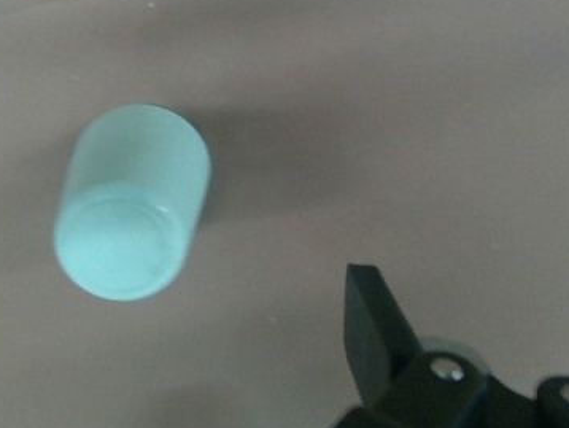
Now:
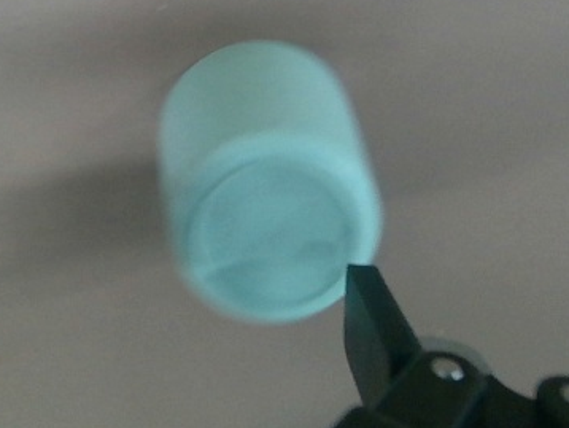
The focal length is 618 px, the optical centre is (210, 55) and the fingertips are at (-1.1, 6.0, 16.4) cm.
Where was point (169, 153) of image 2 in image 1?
[70, 183]
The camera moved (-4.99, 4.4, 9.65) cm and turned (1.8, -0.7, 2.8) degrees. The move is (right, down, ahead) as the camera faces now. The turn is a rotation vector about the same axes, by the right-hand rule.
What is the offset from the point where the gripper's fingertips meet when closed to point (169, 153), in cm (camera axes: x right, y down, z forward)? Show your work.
In image 1: (70, 183)
Lens distortion: small
With the camera's turn undone = (70, 183) rotated by (-1.8, 0.7, -2.8) degrees = (84, 210)
Shift in x = 84 − 169 = -85 px
Pixels from centre = 84 − 210 = -126 px
Depth = (focal length × move right − pixels from centre × move ahead) ÷ shift = (618 × (-4.99) − (-126) × 9.65) ÷ (-85) = (-3083.82 − (-1215.9)) ÷ (-85) = -1867.92 ÷ (-85) = 22.0 cm
Right of the camera = (x − centre x) × depth ÷ focal length = (169 − 210) × 22.0 ÷ 618 = -1.5 cm
Down from the camera = (y − centre y) × depth ÷ focal length = (153 − 55) × 22.0 ÷ 618 = 3.5 cm
Offset = (right, down, depth) − fingertips = (-1.5, 3.5, 22.0) − (-1.1, 6.0, 16.4) = (-0.4, -2.5, 5.6) cm
Would closing now pinch that exact spot? no
